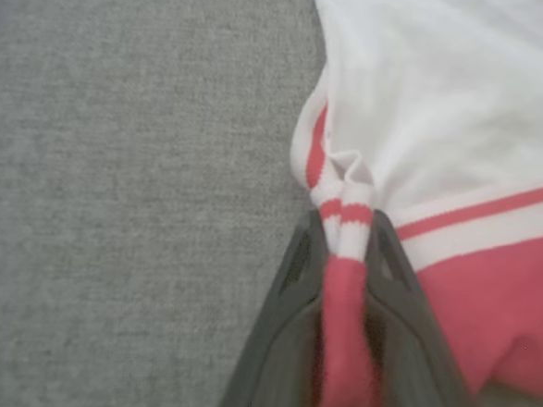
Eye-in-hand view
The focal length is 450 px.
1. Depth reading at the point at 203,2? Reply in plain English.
The distance from the camera to the point at 203,2 is 0.136 m.
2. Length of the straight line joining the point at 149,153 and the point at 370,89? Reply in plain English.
The segment joining the point at 149,153 and the point at 370,89 has a length of 0.056 m.
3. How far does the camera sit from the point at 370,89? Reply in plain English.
The camera's distance to the point at 370,89 comes out to 0.111 m.
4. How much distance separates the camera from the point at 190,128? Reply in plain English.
The point at 190,128 has a depth from the camera of 0.115 m.
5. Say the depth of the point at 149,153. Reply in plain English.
The camera's distance to the point at 149,153 comes out to 0.112 m.
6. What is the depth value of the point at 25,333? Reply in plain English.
The point at 25,333 sits 0.095 m from the camera.
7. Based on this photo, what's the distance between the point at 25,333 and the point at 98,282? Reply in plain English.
The point at 25,333 and the point at 98,282 sit about 0.015 m from each other.
